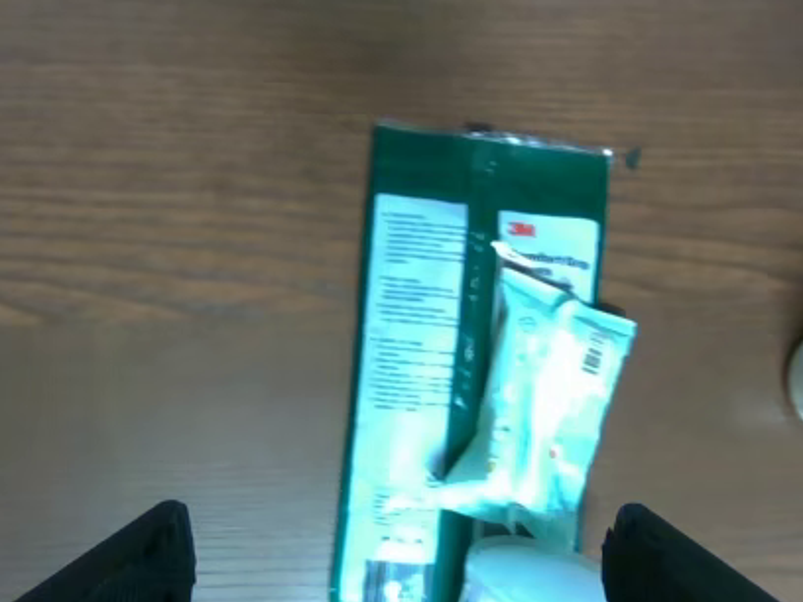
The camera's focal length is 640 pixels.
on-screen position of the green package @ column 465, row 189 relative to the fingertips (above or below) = above
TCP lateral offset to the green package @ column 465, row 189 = right by 40 mm
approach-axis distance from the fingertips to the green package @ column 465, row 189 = 283 mm
